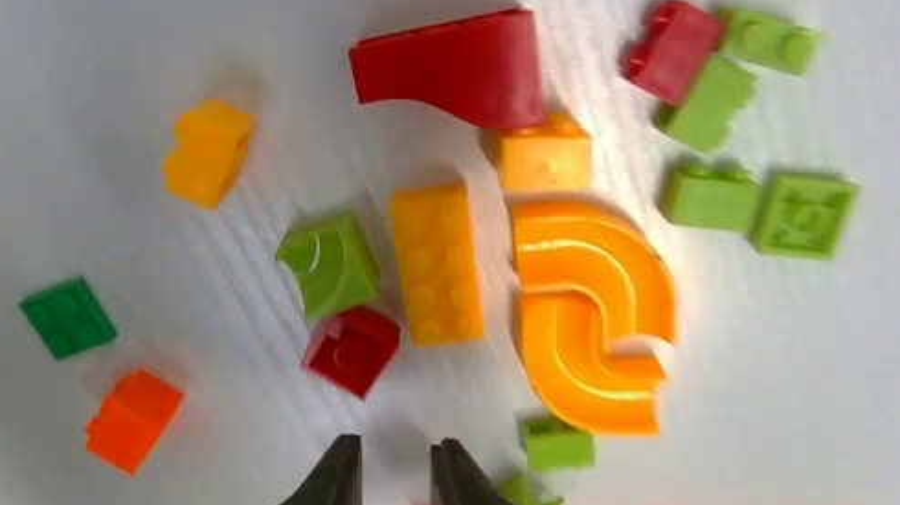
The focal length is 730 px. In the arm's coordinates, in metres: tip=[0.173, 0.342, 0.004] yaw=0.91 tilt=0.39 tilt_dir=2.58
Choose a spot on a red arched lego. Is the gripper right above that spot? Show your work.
Red arched lego: pixel (471, 67)
Where the gripper would land: (399, 391)
Error right in the image ≈ 0.014 m
Error up in the image ≈ 0.073 m
Image right, in the arm's axes = (cos(yaw), sin(yaw)) = (cos(0.91), sin(0.91)) = (0.614, 0.790)
Image up, in the arm's axes = (-sin(yaw), cos(yaw)) = (-0.790, 0.614)
Move = error right × image right + error up × image up = 0.014 × (0.614, 0.790) + 0.073 × (-0.790, 0.614) = (-0.049, 0.056) m
New position = tip + move = (0.173, 0.342) + (-0.049, 0.056) = (0.124, 0.398) m
Length of the move = √((-0.049)² + 0.056²) = 0.074 m
Lined up (within 0.02 m)? 0.074 ≥ 0.02, so no
